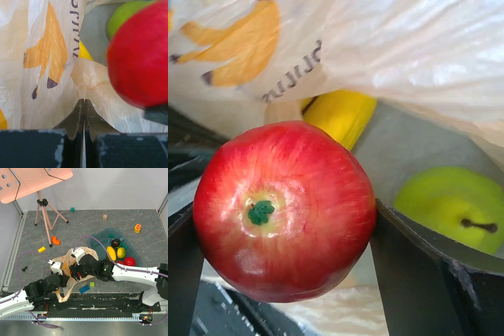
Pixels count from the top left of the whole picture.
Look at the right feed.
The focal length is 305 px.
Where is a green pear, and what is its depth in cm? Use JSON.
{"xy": [453, 204], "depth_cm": 17.0}
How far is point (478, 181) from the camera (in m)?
0.195
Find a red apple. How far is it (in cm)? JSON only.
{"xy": [283, 208], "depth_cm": 10.3}
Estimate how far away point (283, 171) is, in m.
0.105
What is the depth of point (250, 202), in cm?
10.5
